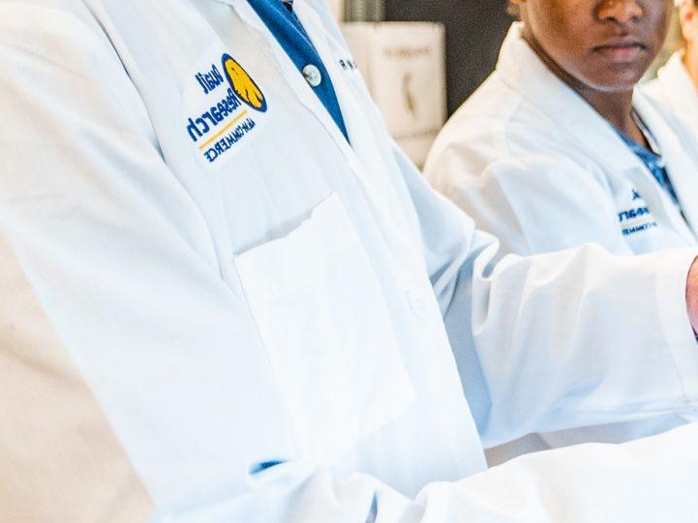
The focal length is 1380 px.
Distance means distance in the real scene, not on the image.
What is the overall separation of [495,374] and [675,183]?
63cm

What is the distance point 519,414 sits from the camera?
4.16 ft

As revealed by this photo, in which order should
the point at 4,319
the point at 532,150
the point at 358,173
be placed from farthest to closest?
the point at 532,150
the point at 358,173
the point at 4,319

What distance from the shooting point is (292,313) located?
2.68 feet

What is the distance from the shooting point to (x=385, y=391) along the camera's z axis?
2.88 feet

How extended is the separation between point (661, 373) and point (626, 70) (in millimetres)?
564

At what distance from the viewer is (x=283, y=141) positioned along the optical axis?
0.87 m

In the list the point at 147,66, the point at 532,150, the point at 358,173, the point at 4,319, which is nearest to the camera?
the point at 4,319

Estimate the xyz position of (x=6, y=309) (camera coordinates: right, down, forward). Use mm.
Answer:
(-156, 21, 673)

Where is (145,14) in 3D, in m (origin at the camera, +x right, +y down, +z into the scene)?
(-0.12, -0.14, 0.82)

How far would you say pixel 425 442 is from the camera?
922 mm

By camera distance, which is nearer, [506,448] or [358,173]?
[358,173]

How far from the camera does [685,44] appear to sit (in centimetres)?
316

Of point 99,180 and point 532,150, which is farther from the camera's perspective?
point 532,150

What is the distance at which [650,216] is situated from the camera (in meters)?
1.64

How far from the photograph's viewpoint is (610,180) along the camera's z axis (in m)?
1.61

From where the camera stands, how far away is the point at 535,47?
168 cm

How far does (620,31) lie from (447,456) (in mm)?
830

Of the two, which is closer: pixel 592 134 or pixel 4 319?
pixel 4 319

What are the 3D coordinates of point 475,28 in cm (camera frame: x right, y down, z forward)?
(38, -71, 416)

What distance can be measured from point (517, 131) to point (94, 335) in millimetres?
979

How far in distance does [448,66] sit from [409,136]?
0.36 meters

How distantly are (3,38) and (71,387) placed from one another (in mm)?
183
